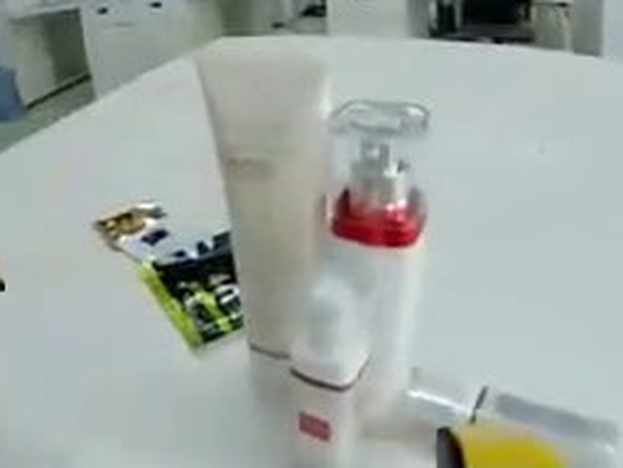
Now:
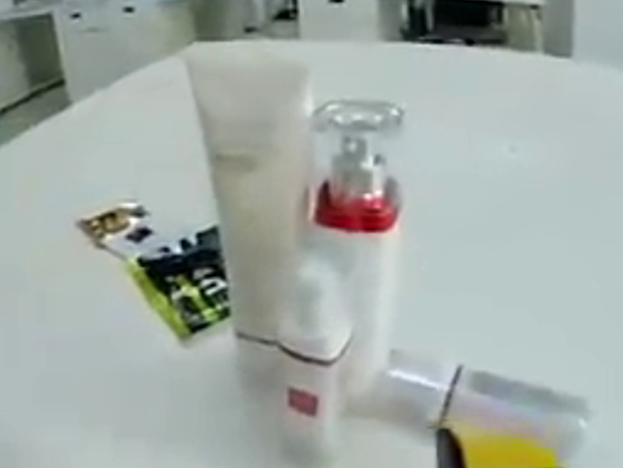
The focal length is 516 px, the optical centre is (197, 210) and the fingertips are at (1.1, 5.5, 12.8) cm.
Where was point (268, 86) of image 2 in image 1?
[285, 86]
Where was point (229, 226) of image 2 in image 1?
[242, 232]
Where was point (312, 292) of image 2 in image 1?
[327, 312]
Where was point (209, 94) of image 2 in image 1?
[223, 94]
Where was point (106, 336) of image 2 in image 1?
[118, 343]
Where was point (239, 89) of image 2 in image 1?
[254, 88]
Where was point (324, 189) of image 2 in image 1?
[343, 198]
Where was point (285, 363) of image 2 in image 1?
[298, 386]
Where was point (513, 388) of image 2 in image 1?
[539, 411]
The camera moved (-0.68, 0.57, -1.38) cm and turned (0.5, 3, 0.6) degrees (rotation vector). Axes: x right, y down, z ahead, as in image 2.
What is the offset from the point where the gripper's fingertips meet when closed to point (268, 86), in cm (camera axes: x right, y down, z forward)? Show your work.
Match in image 1: (285, 86)
Lens distortion: small
Without the rotation = (285, 86) rotated by (-0.5, -3, -0.6) degrees = (256, 91)
Parallax in x = 256 - 268 = -12 px
Pixels from centre = 256 - 197 = 59 px
Depth = (focal length × move right - pixels from centre × move ahead) / parallax = (516 × (-0.68) - 59 × (-1.38)) / (-12) = (-350.88 - (-81.42)) / (-12) = -269.46 / (-12) = 22.5 cm
Right of the camera ≈ 3.2 cm
Down from the camera ≈ -5.6 cm
From the fingertips = (right, down, depth) - fingertips = (3.2, -5.6, 22.5) - (1.1, 5.5, 12.8) = (2.1, -11.1, 9.7) cm
If I closed now, would that point be between the fingertips? no
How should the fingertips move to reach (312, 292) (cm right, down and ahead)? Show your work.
Match in image 1: (327, 312)
Lens distortion: small
Without the rotation = (327, 312) rotated by (-0.5, -3, -0.6) degrees = (300, 314)
Parallax in y = 314 - 292 = 22 px
Pixels from centre = 314 - 210 = 104 px
Depth = (focal length × move down - pixels from centre × move ahead) / parallax = (516 × 0.57 - 104 × (-1.38)) / 22 = (294.12 - (-143.52)) / 22 = 437.64 / 22 = 19.9 cm
Right of the camera ≈ 4.6 cm
Down from the camera ≈ 3.3 cm
From the fingertips = (right, down, depth) - fingertips = (4.6, 3.3, 19.9) - (1.1, 5.5, 12.8) = (3.5, -2.2, 7.1) cm
If I closed now, would that point be between the fingertips? no
